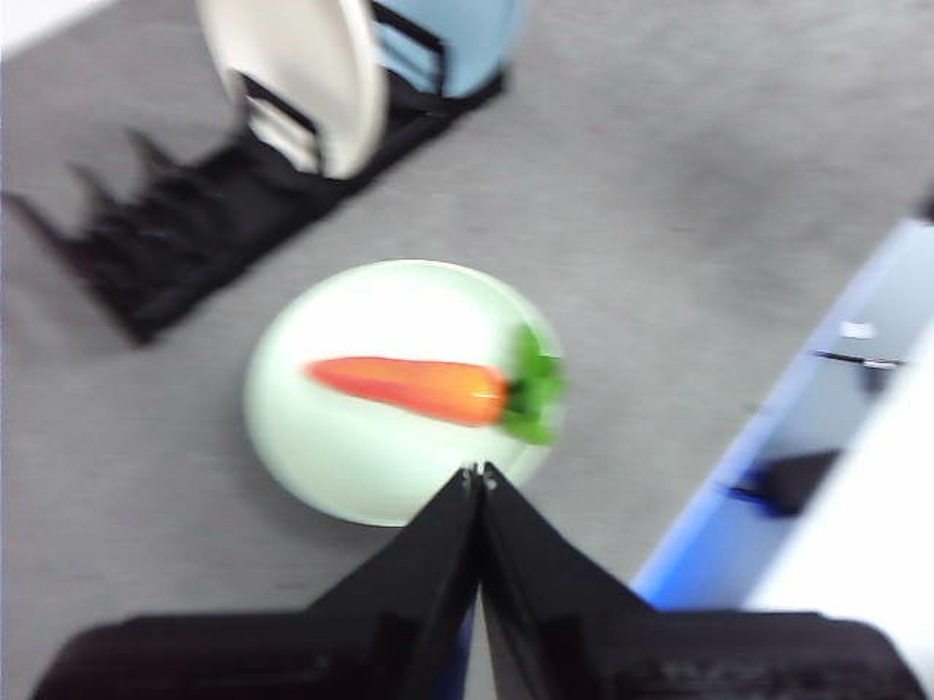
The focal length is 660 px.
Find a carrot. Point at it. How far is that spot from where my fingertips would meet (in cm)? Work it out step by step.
Where the fingertips would meet: at (477, 484), depth ≈ 13.3 cm
Carrot: at (458, 393), depth ≈ 44.4 cm
Forward = object depth − fingertip depth = 44.4 − 13.3 = 31.1 cm
Right of the fingertips ≈ -1.3 cm
Down from the fingertips ≈ 0.1 cm
Straight-line distance = √(forward² + right² + down²) = √(31.1² + (-1.3)² + 0.1²) = 31.1 cm
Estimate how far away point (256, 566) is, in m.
0.414
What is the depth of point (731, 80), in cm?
64.2
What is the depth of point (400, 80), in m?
0.639
